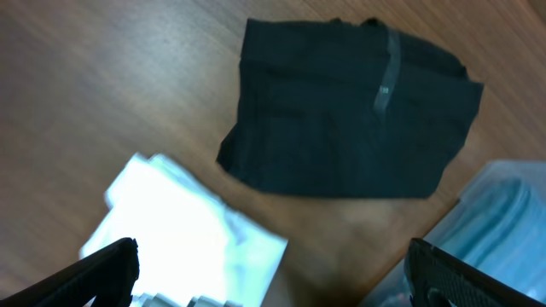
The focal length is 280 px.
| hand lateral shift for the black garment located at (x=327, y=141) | Right 5.1 cm. |
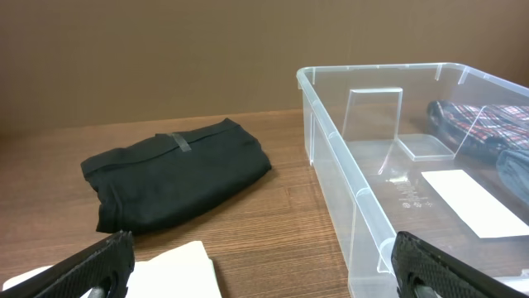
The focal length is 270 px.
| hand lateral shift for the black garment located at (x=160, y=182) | Left 13.4 cm. |
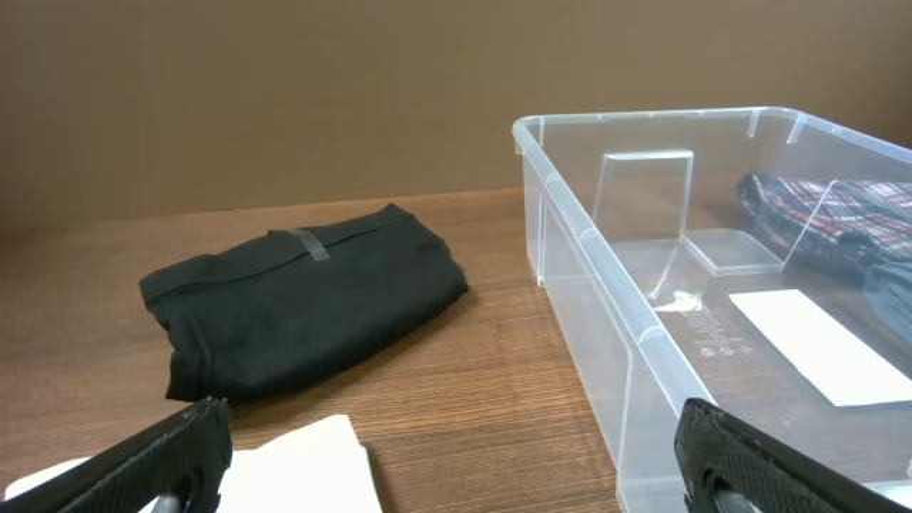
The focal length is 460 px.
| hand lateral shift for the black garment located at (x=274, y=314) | Left 13.6 cm. |
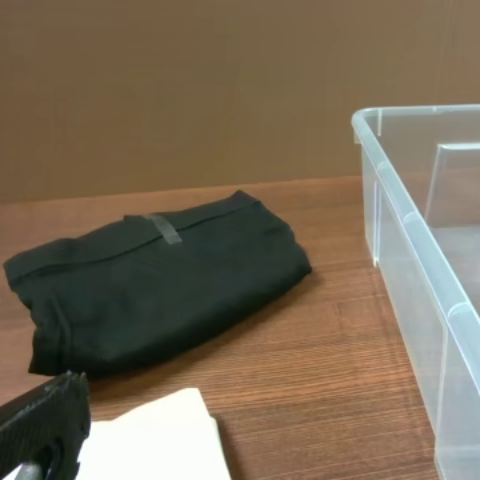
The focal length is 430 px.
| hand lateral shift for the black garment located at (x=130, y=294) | Left 13.6 cm. |
